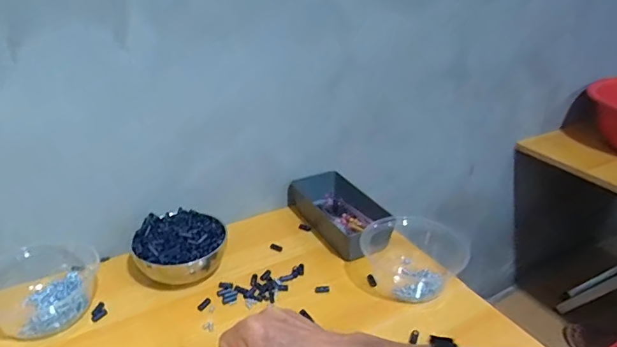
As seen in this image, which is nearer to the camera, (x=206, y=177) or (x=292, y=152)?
(x=206, y=177)

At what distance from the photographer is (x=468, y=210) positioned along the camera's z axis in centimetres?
110.6

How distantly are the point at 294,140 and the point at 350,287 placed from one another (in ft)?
0.901

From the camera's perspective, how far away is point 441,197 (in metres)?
1.070

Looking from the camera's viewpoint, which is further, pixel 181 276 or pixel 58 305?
pixel 181 276

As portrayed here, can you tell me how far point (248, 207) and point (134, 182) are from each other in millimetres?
189

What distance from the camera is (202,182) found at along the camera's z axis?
27.07 inches

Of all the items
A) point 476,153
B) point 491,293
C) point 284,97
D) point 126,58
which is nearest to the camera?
point 126,58

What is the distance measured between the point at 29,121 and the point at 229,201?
293 millimetres

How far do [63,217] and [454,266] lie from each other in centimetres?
53.3

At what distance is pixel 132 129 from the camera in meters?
0.604

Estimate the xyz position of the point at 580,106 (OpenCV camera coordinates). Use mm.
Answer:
(604, -149, 1016)

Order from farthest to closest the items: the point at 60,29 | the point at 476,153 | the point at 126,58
the point at 476,153, the point at 126,58, the point at 60,29

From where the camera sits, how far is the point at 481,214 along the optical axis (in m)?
1.125

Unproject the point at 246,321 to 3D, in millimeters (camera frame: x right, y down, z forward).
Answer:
(-55, 131, 403)

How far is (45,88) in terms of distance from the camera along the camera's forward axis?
535mm

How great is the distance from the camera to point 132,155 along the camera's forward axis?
2.015ft

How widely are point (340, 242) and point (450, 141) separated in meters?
0.472

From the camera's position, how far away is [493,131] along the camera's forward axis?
3.458ft

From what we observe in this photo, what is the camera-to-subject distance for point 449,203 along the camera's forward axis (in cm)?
108.1

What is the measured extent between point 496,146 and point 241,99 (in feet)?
2.152

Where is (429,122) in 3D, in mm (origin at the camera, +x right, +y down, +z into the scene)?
(259, -109, 973)

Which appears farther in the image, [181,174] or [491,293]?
[491,293]
